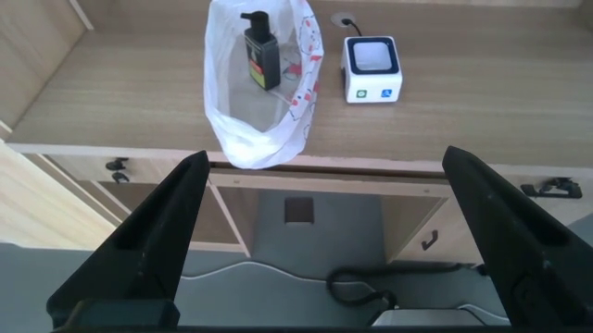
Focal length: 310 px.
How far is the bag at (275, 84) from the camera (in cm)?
48.3
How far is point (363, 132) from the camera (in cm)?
52.2
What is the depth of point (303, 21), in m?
0.54
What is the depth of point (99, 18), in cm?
69.6
